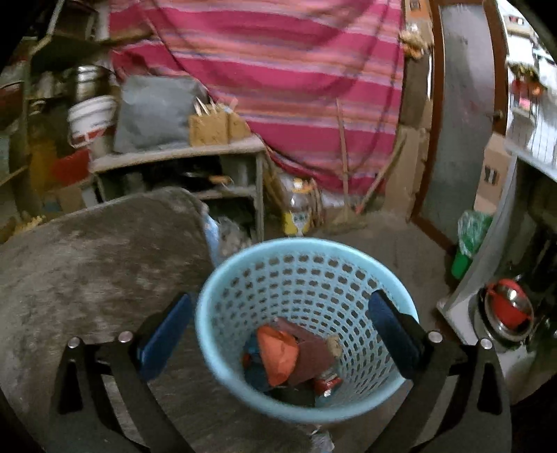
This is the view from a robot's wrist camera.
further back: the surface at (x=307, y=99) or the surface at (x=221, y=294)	The surface at (x=307, y=99).
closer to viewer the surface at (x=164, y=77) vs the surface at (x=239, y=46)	The surface at (x=164, y=77).
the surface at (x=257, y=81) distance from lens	92.6 centimeters.
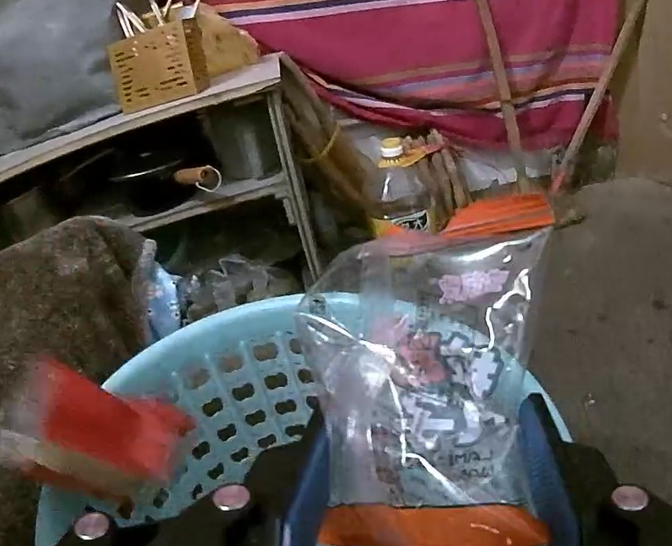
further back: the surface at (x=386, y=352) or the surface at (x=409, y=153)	The surface at (x=409, y=153).
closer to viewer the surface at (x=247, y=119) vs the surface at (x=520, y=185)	The surface at (x=247, y=119).
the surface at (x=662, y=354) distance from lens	78.0 centimeters.
